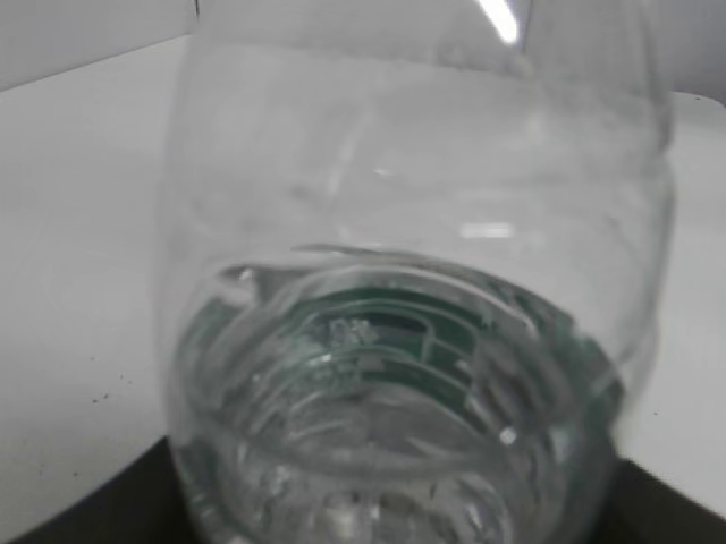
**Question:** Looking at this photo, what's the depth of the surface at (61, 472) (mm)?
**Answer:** 163 mm

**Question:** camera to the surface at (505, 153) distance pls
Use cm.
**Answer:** 38.4 cm

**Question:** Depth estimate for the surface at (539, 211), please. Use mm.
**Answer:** 325 mm

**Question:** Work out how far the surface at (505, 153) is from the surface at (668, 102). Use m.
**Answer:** 0.216 m

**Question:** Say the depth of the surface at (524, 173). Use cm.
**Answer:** 36.2 cm

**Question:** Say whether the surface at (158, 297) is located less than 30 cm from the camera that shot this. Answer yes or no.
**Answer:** yes

